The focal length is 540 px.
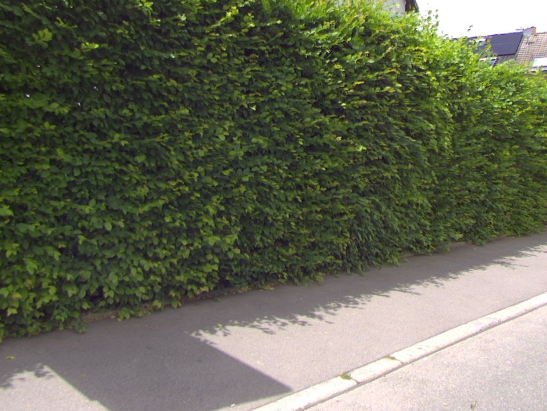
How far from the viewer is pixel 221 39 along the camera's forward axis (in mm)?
4816

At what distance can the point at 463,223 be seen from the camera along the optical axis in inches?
343

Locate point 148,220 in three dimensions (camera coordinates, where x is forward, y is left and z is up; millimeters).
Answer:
(4768, 1114, -125)

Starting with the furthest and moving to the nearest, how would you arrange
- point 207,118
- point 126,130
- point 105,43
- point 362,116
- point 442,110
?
point 442,110 > point 362,116 > point 207,118 > point 126,130 > point 105,43

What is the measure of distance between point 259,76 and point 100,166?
5.96ft

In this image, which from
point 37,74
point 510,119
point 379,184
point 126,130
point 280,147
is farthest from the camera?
point 510,119

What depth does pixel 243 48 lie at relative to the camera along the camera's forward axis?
5072 millimetres

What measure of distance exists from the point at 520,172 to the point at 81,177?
8.30 metres

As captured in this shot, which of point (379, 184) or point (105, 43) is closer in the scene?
point (105, 43)

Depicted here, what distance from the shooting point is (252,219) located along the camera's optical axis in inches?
222

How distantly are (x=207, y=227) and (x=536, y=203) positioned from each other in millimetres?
8842

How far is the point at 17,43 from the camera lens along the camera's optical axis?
3.75 m

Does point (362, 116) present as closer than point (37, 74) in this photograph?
No

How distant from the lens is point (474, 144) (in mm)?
8118

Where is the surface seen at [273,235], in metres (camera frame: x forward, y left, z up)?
(5.73, 0.01, -0.29)

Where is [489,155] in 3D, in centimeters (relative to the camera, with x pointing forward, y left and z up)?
(935, -365, 84)

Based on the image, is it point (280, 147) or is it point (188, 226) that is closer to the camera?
point (188, 226)

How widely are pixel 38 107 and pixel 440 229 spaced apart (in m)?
6.24

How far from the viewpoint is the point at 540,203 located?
11.6 metres

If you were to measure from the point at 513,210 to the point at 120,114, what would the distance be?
8.20 meters

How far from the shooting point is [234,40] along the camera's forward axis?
5.05 metres

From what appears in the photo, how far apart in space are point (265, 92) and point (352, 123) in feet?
4.11

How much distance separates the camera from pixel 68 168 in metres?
4.17
